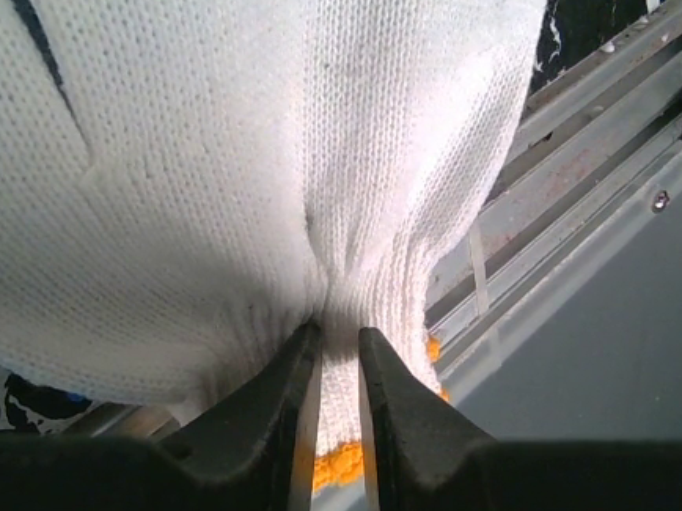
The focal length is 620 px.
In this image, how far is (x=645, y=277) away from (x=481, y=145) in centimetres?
20.7

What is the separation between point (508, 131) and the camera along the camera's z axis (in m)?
0.135

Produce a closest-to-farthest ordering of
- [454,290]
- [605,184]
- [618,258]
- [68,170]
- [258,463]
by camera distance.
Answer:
[258,463] → [68,170] → [454,290] → [605,184] → [618,258]

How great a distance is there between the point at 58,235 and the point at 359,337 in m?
0.073

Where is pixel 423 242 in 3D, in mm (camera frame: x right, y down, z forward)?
(19, -3, 143)

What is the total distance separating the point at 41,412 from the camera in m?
0.119

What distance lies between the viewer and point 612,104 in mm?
221

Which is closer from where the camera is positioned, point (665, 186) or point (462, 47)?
point (462, 47)

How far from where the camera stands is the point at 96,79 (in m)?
0.087

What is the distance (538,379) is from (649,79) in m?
0.128

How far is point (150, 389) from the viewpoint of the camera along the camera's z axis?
0.375 feet

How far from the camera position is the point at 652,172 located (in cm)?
26.2

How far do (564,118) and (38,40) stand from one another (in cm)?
16.8

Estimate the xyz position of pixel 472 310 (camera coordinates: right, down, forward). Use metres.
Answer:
(0.045, 0.019, 0.212)

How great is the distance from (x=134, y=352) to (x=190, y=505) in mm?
71

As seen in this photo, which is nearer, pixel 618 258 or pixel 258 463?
pixel 258 463

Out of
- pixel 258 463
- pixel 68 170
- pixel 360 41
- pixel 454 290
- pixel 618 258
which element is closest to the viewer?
pixel 258 463

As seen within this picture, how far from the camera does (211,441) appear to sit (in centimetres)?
7.8

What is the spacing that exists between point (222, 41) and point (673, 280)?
31.1 centimetres

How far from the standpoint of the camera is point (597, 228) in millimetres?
248

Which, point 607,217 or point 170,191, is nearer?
point 170,191

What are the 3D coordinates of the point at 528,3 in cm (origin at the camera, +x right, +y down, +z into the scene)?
(3.8, -5.0, 12.3)

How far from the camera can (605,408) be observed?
0.338m
